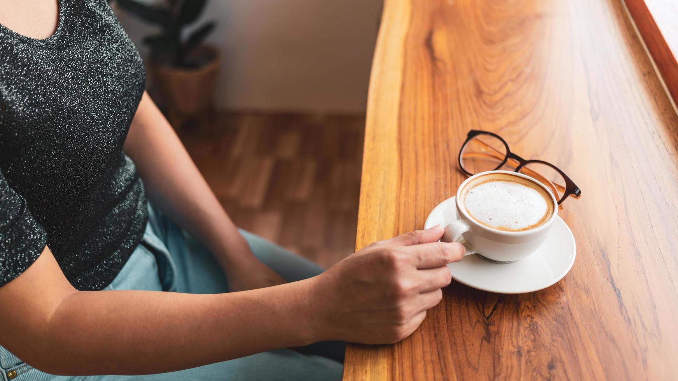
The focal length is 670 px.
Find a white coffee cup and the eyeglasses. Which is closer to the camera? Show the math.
White coffee cup: at (493, 236), depth ≈ 61.1 cm
Eyeglasses: at (500, 156), depth ≈ 77.8 cm
Depths: 61.1 < 77.8
Closer: white coffee cup
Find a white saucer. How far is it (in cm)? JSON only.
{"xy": [514, 271], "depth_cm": 63.7}
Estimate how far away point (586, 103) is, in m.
0.845
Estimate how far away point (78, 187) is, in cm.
72.0
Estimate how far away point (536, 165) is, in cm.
75.8
